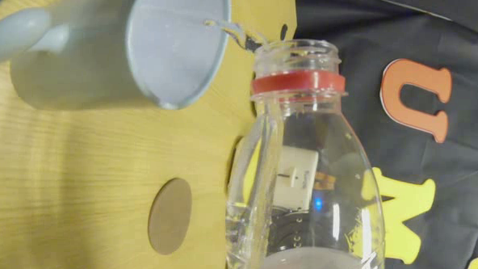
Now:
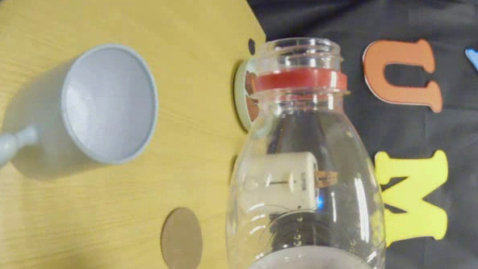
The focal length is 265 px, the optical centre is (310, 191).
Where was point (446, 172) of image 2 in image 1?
[431, 201]
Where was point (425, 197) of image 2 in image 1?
[405, 221]
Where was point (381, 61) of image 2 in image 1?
[400, 80]
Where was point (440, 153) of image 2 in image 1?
[430, 182]
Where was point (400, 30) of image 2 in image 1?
[428, 54]
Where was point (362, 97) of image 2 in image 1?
[371, 109]
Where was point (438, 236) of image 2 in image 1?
[408, 261]
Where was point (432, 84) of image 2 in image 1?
[442, 114]
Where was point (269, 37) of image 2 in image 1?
[298, 28]
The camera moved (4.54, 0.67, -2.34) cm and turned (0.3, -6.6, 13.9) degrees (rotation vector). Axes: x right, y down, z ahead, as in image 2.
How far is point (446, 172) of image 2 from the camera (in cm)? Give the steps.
Same point in image 1: (431, 201)
Lens distortion: too large to triangulate
Estimated depth ≈ 87.3 cm
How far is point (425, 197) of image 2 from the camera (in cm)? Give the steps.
Same point in image 1: (405, 221)
Lens distortion: too large to triangulate
Estimated depth ≈ 87.5 cm
